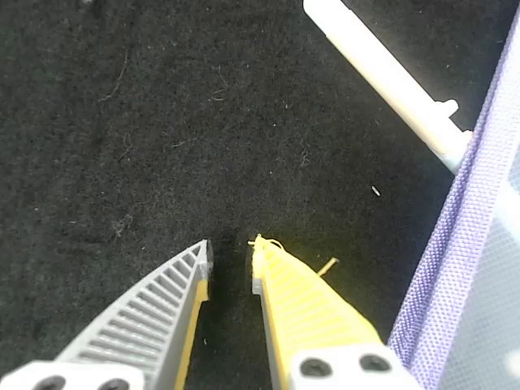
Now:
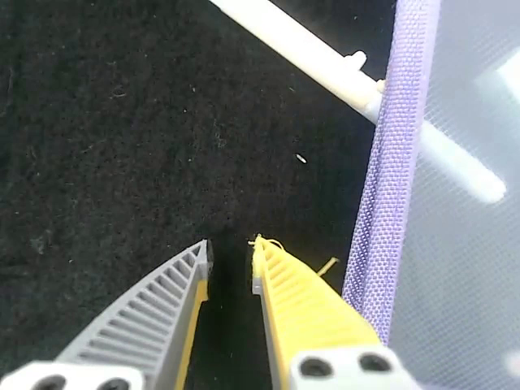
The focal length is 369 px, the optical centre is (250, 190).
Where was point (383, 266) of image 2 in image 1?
[445, 310]
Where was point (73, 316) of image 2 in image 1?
hidden
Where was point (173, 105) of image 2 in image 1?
[264, 117]
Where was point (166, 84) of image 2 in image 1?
[261, 97]
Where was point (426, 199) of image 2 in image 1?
[487, 252]
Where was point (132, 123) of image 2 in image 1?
[224, 127]
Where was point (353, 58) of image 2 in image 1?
[444, 104]
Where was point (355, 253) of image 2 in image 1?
[415, 292]
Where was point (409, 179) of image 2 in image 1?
[486, 232]
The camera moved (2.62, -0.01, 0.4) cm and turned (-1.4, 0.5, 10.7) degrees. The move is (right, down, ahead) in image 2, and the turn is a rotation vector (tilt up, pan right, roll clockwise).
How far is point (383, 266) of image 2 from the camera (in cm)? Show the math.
In image 1: (445, 310)
Lens distortion: small
With the camera's turn undone = (445, 310) rotated by (1.4, -0.5, -10.7) degrees = (458, 262)
Disparity in x = 458 − 383 = 75 px
Pixels from centre = 458 − 250 = 208 px
Depth = (focal length × move right − pixels from centre × move ahead) / disparity = (369 × 2.62 − 208 × 0.4) / 75 = (966.78 − 83.2) / 75 = 883.58 / 75 = 11.8 cm
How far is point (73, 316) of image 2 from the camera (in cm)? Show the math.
In image 1: hidden, so can't triangulate
Estimated depth ≈ 12.4 cm
